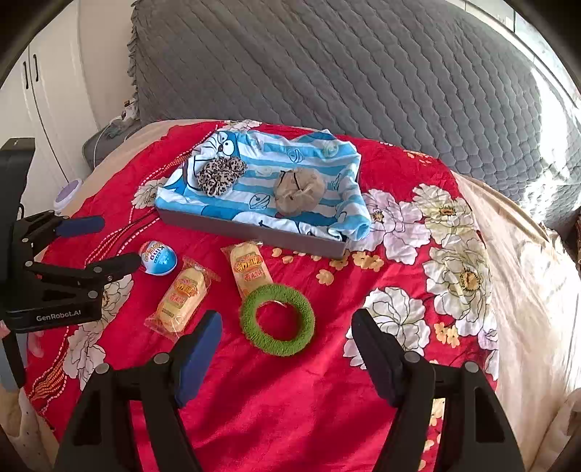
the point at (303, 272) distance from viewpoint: 0.284 metres
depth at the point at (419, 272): 0.272 metres
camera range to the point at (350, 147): 0.361 metres
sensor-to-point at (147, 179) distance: 0.387 metres
